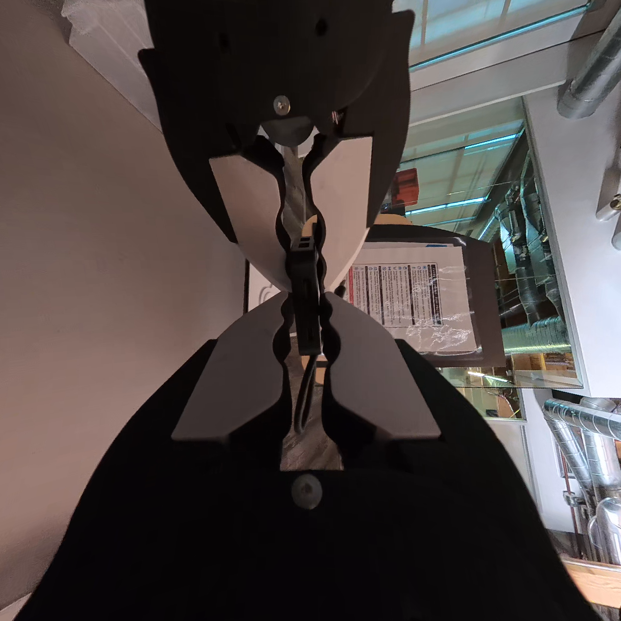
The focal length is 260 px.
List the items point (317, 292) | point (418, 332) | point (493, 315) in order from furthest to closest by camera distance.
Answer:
1. point (493, 315)
2. point (418, 332)
3. point (317, 292)

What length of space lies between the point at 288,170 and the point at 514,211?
10.608ft

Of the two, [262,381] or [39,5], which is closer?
[262,381]

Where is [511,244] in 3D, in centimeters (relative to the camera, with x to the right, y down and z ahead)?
(297.2, -98.3, 385.2)

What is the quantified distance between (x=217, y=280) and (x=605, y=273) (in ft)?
10.349

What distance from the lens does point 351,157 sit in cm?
10.6

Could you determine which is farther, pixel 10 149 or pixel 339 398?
pixel 10 149

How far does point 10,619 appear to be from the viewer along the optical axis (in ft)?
0.644

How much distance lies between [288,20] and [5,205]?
0.275m

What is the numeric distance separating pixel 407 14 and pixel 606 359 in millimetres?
3116

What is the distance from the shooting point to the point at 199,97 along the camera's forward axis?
89 mm

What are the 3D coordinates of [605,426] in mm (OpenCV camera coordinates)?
(2408, 942, 2123)

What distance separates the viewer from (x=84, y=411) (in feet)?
0.826

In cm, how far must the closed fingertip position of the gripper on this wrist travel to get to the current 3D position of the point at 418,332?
40.0

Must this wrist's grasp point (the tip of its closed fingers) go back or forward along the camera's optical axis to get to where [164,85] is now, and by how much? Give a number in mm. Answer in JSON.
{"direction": "back", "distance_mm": 56}

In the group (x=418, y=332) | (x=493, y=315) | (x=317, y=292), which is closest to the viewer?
(x=317, y=292)

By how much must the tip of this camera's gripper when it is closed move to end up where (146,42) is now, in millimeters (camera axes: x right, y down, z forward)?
(-161, -258, 113)

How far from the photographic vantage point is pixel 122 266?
29.8cm

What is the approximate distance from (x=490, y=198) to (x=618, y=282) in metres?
3.385

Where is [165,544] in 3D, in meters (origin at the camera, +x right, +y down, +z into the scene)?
(-0.024, 0.039, 0.044)

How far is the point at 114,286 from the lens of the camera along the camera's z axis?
28.7 cm

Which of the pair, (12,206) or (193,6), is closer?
(193,6)

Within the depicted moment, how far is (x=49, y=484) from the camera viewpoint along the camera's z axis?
0.735ft

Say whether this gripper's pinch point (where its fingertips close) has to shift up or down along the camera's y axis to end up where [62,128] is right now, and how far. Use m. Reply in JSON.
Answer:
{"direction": "up", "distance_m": 0.168}

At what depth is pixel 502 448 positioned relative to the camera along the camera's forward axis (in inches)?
2.41

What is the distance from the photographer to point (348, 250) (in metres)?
0.138

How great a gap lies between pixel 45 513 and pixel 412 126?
3665 millimetres
